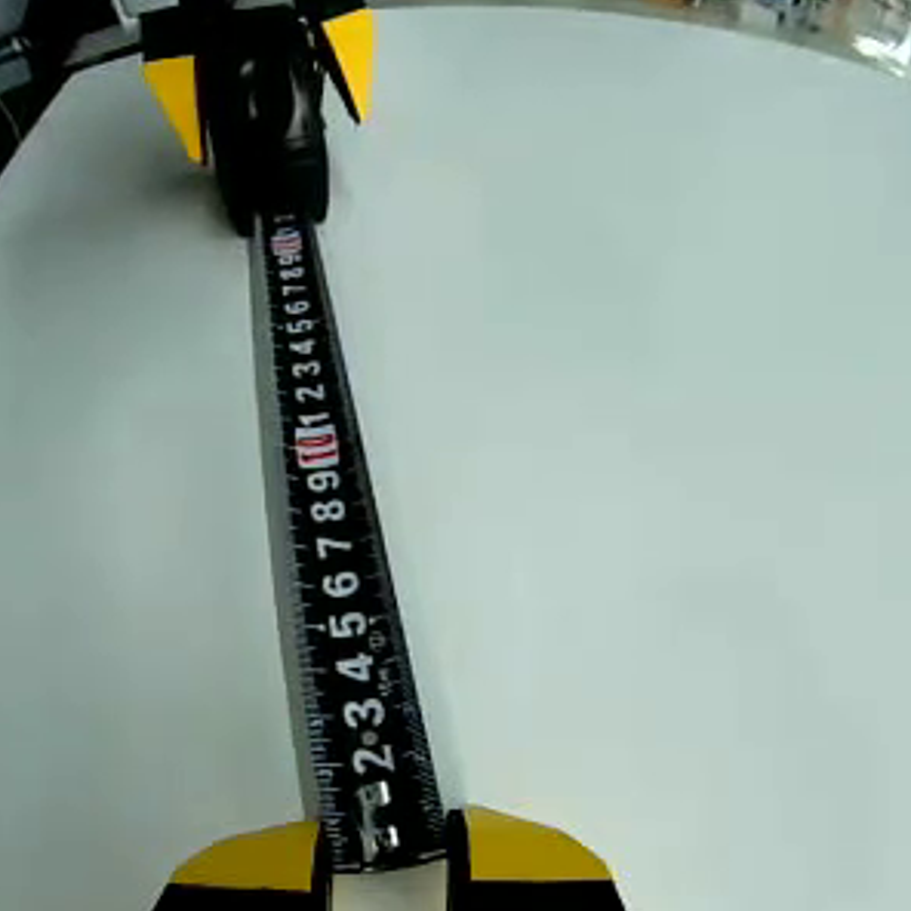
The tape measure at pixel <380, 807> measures 0.025 m across.
